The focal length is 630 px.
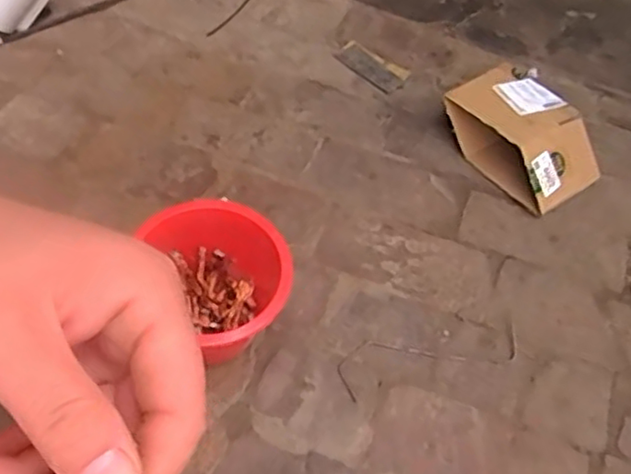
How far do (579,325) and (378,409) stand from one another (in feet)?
0.960

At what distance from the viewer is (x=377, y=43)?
118.8 centimetres

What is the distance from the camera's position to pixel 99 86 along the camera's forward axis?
1.031 metres

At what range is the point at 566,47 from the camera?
116.7cm

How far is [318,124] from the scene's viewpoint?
3.377 ft

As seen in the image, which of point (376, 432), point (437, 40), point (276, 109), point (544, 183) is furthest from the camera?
point (437, 40)

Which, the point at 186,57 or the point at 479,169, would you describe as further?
the point at 186,57

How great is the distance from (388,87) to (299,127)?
0.189m

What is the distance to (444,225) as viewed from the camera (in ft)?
3.042

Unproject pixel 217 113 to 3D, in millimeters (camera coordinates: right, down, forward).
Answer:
(-159, -201, 1026)

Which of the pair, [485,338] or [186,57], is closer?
[485,338]

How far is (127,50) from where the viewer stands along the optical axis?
1.094m

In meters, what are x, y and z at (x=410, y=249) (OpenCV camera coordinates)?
(0.131, 0.017, 0.891)

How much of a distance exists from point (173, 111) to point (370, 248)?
1.307 feet

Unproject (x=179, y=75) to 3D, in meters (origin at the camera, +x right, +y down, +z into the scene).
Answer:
(-0.232, -0.276, 1.067)

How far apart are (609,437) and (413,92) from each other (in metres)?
0.615

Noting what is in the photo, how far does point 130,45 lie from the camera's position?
3.621 ft

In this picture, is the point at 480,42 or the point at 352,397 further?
the point at 480,42

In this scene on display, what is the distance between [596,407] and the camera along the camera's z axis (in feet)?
2.505

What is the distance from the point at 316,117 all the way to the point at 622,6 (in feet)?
2.066

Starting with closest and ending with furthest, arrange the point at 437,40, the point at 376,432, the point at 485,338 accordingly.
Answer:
the point at 376,432, the point at 485,338, the point at 437,40

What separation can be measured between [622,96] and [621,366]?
0.523 metres

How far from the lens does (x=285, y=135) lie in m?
1.012
